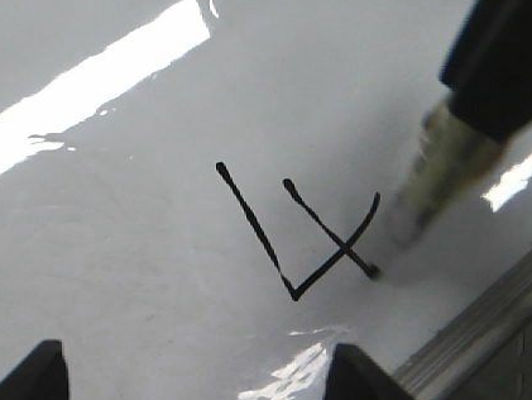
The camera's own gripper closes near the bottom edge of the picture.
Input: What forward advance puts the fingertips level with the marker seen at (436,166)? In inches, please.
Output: The marker seen at (436,166) is 4.1 in ahead.
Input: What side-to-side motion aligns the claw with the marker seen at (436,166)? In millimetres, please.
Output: 83 mm to the right, roughly.
